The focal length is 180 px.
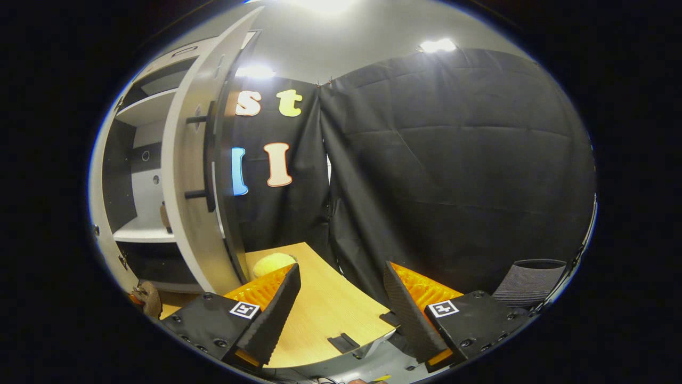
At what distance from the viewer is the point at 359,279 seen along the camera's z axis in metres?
0.969

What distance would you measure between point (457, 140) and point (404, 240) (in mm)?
606

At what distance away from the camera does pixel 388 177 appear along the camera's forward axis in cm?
80.2

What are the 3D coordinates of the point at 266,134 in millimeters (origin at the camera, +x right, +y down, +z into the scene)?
(-465, -431, 907)

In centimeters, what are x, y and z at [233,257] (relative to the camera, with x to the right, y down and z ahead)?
(-27.3, 17.8, 33.6)

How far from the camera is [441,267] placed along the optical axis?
66.0 centimetres

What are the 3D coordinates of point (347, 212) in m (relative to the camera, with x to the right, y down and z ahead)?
(0.036, 0.120, 1.063)

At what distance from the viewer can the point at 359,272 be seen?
96.2cm

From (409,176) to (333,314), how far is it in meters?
0.717

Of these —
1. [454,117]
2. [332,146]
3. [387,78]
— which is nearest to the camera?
[454,117]

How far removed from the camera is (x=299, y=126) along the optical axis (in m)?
1.063

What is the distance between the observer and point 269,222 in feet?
3.135

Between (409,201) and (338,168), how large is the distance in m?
0.488

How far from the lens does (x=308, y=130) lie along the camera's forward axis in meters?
1.095

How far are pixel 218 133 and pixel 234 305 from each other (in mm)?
369

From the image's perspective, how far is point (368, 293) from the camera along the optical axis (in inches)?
36.89

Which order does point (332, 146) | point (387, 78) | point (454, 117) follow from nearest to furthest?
point (454, 117) < point (387, 78) < point (332, 146)

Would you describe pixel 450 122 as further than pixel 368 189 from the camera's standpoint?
No

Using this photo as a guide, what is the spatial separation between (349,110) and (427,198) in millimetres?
720

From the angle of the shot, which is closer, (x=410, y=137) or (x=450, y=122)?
(x=450, y=122)

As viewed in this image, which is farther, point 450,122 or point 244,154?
point 244,154

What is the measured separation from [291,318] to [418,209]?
732 mm

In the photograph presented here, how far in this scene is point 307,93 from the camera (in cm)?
108.1
